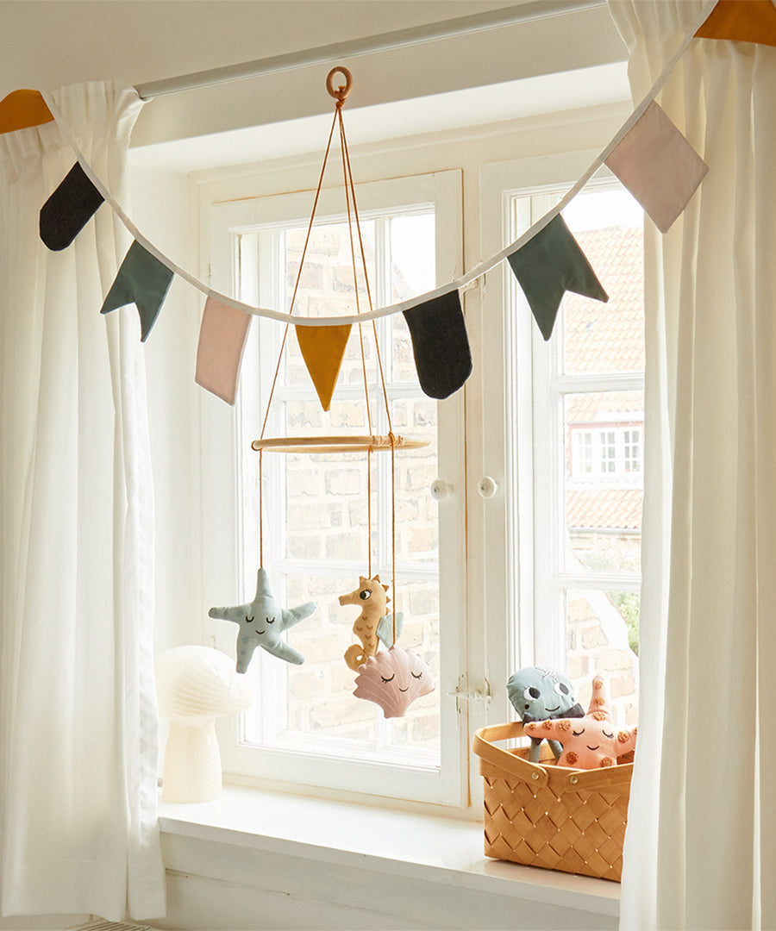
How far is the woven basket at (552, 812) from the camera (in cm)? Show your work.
Edge pixels: (479, 769), (633, 769)
Actual size ≈ 24.6 cm
Apparent size = 633 - 479 = 154 px
Focal length ≈ 980 px
Depth = focal length · actual size / apparent size = 980 · 24.6 / 154 = 156.5 cm
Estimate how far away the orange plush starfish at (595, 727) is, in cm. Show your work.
Edge pixels: (525, 733), (602, 681)
Actual size ≈ 15.0 cm
Apparent size = √((602 - 525)² + (733 - 681)²) = 93 px
Depth = focal length · actual size / apparent size = 980 · 15.0 / 93 = 158.1 cm
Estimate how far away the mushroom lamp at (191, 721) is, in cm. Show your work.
Edge pixels: (200, 646), (209, 802)
Actual size ≈ 30.7 cm
Apparent size = √((209 - 200)² + (802 - 646)²) = 156 px
Depth = focal length · actual size / apparent size = 980 · 30.7 / 156 = 192.9 cm
